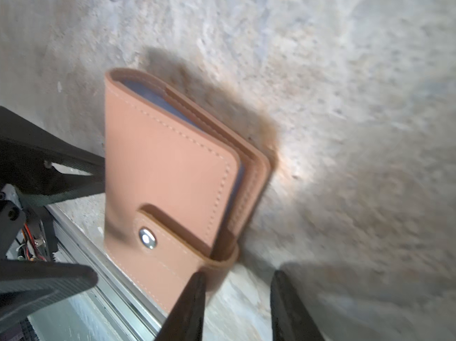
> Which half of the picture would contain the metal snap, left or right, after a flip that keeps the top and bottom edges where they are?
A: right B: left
A
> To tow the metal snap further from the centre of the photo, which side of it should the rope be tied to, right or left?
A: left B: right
A
